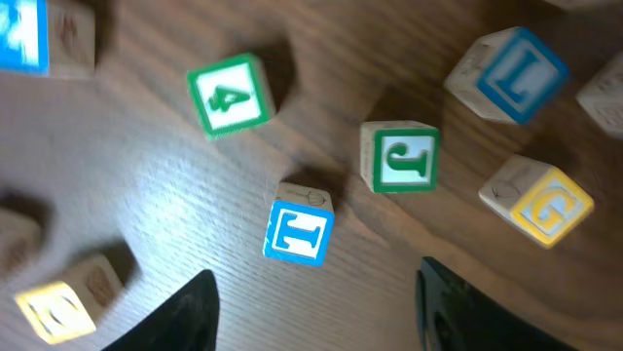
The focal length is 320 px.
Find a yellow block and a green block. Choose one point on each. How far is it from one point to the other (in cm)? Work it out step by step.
Yellow block: at (555, 205), depth ~ 15.3 cm
Green block: at (228, 87), depth ~ 13.6 cm
Offset across the image ~ 16.4 cm
Depth offset = 15.3 - 13.6 = 1.7 cm
Distance = sqrt(offset across the image**2 + depth offset**2) = sqrt(16.4**2 + 1.7**2) = 16.5 cm
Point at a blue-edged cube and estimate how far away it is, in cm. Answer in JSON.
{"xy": [509, 74], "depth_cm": 13.6}
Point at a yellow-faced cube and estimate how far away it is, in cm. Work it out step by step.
Position in the image: (531, 193)
Edge pixels: (514, 224), (561, 171)
Size in the image = sqrt((561 - 514)**2 + (224 - 171)**2) = 71 px
True size ~ 3.2 cm
Depth = focal length * true size / size in the image = 320 * 3.2 / 71 = 14.4 cm
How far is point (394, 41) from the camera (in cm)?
16.2
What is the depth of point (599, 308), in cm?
21.0
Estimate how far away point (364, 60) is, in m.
0.164
